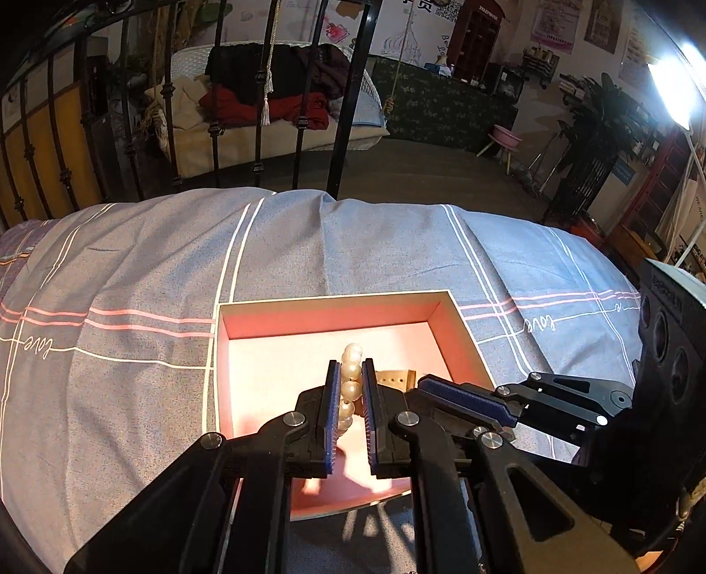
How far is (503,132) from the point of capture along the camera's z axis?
2028 mm

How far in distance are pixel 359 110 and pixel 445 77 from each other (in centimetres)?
141.9

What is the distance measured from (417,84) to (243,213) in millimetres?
2283

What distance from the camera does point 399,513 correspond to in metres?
0.148

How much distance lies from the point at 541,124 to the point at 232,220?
325.2 centimetres

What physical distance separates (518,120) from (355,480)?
11.543 feet

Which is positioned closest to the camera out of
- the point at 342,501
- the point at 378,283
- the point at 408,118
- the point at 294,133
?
the point at 342,501

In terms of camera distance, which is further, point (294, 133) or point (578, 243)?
point (294, 133)

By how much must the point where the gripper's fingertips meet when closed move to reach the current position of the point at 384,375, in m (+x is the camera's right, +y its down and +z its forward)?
(0.021, 0.016, 0.041)

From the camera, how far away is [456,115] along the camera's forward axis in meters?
2.014

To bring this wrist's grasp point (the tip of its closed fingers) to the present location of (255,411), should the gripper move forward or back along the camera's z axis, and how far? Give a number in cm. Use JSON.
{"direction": "forward", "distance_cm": 5.0}

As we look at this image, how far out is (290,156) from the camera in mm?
1123

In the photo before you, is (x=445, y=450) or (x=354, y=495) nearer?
(x=445, y=450)

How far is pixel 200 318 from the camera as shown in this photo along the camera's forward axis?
0.215 metres

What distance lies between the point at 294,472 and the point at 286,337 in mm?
167

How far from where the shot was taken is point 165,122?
2.549 feet

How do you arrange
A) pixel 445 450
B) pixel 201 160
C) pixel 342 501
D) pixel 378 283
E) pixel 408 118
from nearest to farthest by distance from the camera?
1. pixel 445 450
2. pixel 342 501
3. pixel 378 283
4. pixel 201 160
5. pixel 408 118

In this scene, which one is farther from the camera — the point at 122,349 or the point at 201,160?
the point at 201,160

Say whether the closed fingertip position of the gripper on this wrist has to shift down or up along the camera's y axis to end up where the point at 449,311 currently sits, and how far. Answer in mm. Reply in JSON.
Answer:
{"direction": "up", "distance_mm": 22}

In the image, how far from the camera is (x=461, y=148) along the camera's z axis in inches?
92.05

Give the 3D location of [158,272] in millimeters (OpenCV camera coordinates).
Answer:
(-187, -24, 212)

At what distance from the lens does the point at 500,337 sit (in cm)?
27.1

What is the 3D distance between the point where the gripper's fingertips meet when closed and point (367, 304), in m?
0.097

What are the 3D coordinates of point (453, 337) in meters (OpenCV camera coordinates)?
(0.091, 0.036, 0.231)

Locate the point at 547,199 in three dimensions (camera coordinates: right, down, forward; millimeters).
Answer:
(1933, -972, 2041)

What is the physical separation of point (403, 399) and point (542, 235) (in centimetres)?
54.7

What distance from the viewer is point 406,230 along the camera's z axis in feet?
1.149
